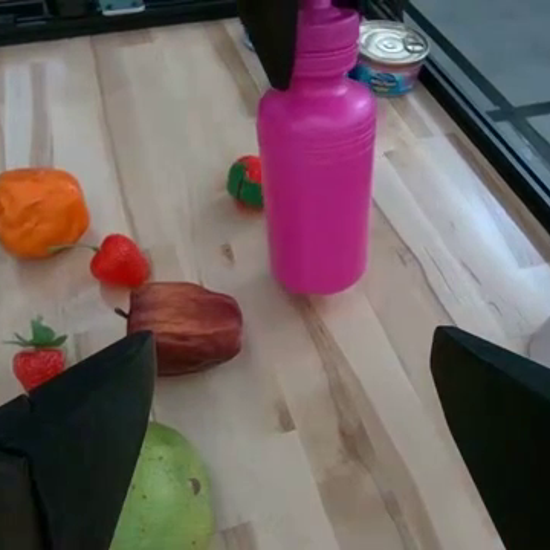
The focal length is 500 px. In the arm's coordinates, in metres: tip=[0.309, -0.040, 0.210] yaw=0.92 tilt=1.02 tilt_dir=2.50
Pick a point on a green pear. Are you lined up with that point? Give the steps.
Green pear: at (167, 511)
Where the gripper would land, going straight down: (282, 544)
Gap right in the picture: about -0.056 m
Gap up in the picture: about 0.003 m
Picture right, in the arm's axes = (cos(yaw), sin(yaw)) = (cos(0.92), sin(0.92)) = (0.606, 0.796)
Picture up, in the arm's axes = (-sin(yaw), cos(yaw)) = (-0.796, 0.606)
Move = gap right * picture right + gap up * picture up = -0.056 * (0.606, 0.796) + 0.003 * (-0.796, 0.606) = (-0.036, -0.043) m
New position = tip + move = (0.309, -0.040) + (-0.036, -0.043) = (0.273, -0.083) m
Distance to move = sqrt((-0.036)^2 + (-0.043)^2) = 0.056 m
Lined up (within 0.02 m)? 0.056 >= 0.02, so no
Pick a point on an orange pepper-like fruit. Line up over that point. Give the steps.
Orange pepper-like fruit: at (35, 207)
Where the gripper would land, going straight down: (282, 544)
Gap right in the picture: about -0.173 m
Gap up in the picture: about 0.204 m
Picture right, in the arm's axes = (cos(yaw), sin(yaw)) = (cos(0.92), sin(0.92)) = (0.606, 0.796)
Picture up, in the arm's axes = (-sin(yaw), cos(yaw)) = (-0.796, 0.606)
Move = gap right * picture right + gap up * picture up = -0.173 * (0.606, 0.796) + 0.204 * (-0.796, 0.606) = (-0.267, -0.014) m
New position = tip + move = (0.309, -0.040) + (-0.267, -0.014) = (0.042, -0.054) m
Distance to move = sqrt((-0.267)^2 + (-0.014)^2) = 0.267 m
Already lined up (within 0.02 m)? 0.267 >= 0.02, so no
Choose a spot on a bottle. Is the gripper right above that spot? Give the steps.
Bottle: at (317, 116)
Where the gripper would land, going straight down: (282, 544)
Gap right in the picture: about 0.019 m
Gap up in the picture: about 0.169 m
Picture right, in the arm's axes = (cos(yaw), sin(yaw)) = (cos(0.92), sin(0.92)) = (0.606, 0.796)
Picture up, in the arm's axes = (-sin(yaw), cos(yaw)) = (-0.796, 0.606)
Move = gap right * picture right + gap up * picture up = 0.019 * (0.606, 0.796) + 0.169 * (-0.796, 0.606) = (-0.123, 0.118) m
New position = tip + move = (0.309, -0.040) + (-0.123, 0.118) = (0.186, 0.078) m
Distance to move = sqrt((-0.123)^2 + 0.118^2) = 0.170 m
Lined up (within 0.02 m)? 0.170 >= 0.02, so no
